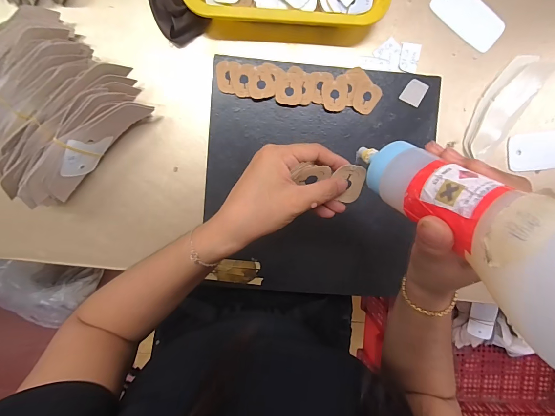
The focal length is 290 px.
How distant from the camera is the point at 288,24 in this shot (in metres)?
0.393

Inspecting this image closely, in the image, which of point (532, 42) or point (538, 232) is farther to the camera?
point (532, 42)

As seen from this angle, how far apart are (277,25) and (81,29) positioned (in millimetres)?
259

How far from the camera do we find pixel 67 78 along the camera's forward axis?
0.341 metres

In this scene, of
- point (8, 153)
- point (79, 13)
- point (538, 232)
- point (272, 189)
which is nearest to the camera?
point (538, 232)

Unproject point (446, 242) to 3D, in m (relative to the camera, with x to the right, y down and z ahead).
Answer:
(0.098, 0.020, 0.170)

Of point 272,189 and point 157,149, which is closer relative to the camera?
point 272,189

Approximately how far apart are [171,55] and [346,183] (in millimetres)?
306

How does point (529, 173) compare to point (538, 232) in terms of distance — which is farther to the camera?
point (529, 173)

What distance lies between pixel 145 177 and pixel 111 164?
0.049 m

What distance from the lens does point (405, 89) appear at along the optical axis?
0.386 metres

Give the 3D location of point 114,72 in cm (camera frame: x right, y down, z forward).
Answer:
(-20.0, -16.6, 36.0)

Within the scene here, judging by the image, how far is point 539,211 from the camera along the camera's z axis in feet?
0.431

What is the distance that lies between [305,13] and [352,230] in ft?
0.959

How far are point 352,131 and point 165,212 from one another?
0.281 metres

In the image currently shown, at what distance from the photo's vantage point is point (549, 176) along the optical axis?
421 mm

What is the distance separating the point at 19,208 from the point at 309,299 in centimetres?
42.3

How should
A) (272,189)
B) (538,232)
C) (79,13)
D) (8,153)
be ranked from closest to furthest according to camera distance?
(538,232)
(272,189)
(8,153)
(79,13)

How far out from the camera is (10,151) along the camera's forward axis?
34.1 cm

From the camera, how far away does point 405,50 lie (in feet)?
1.315

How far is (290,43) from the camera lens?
40.5 centimetres

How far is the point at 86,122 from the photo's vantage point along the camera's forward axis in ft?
1.125

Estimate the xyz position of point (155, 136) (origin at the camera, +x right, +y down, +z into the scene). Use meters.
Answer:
(-0.168, -0.098, 0.404)
